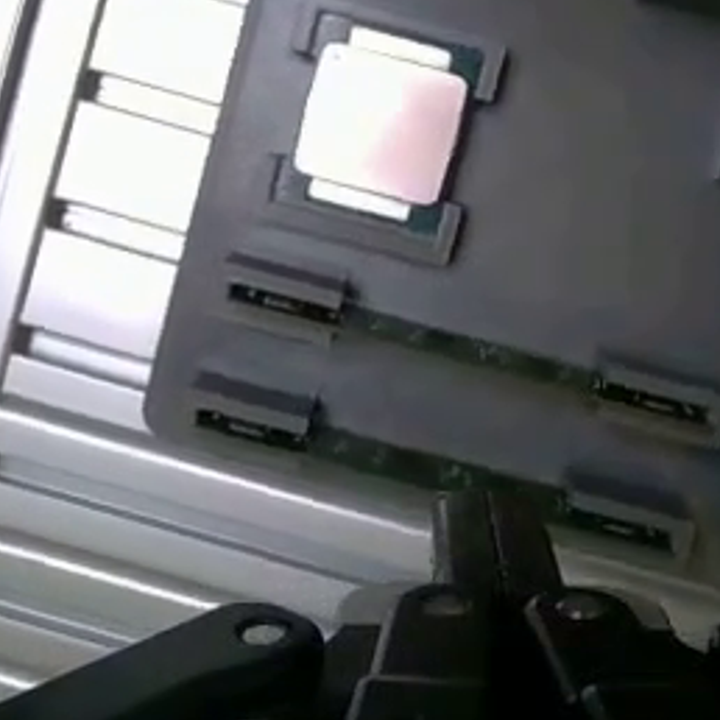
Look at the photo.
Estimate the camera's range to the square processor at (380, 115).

About 30.3 centimetres.

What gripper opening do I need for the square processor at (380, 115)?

Close to 4.1 centimetres.

